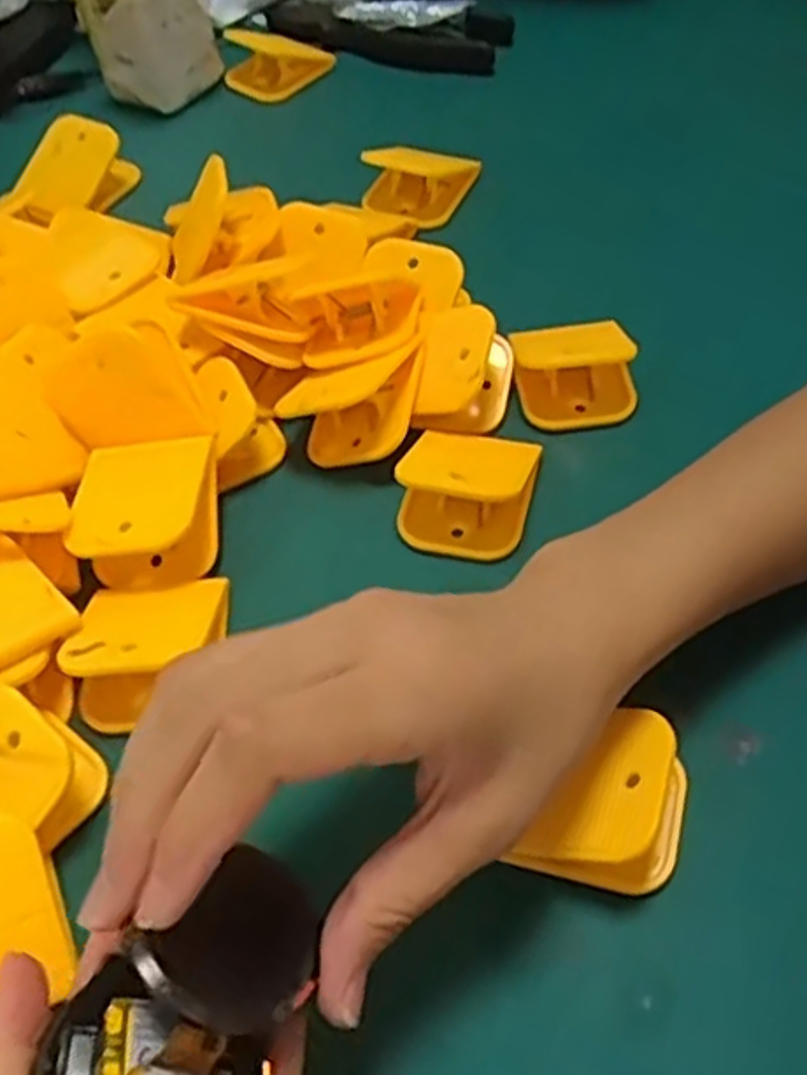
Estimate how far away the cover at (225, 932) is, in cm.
24.1
